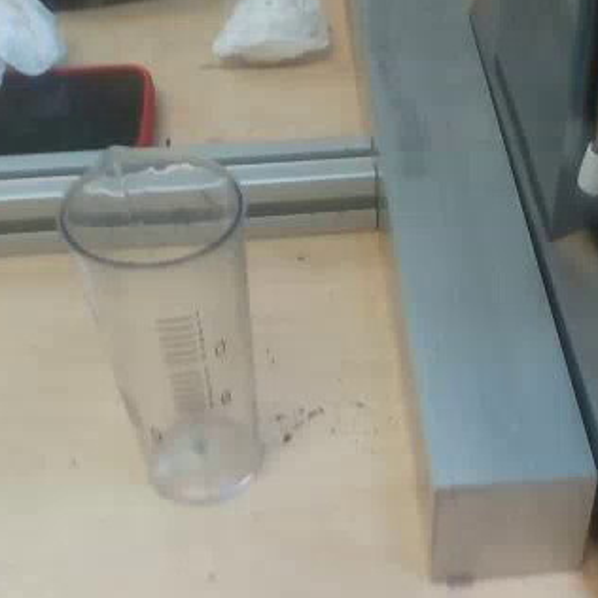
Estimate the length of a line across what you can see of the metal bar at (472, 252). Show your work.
Real span ≈ 5.2 cm
Opposite edges: (394, 264), (533, 244)
Apparent span = √((533 - 394)² + (264 - 244)²) = 140 px
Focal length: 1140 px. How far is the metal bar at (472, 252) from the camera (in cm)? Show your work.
Depth = focal length · real span / apparent span = 1140 · 5.2 / 140 = 42.3 cm
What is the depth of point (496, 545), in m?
0.37
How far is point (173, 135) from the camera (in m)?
0.55
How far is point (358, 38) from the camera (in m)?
0.54
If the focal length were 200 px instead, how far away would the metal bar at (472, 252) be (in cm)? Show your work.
Depth = focal length · real span / apparent span = 200 · 5.2 / 140 = 7.4 cm
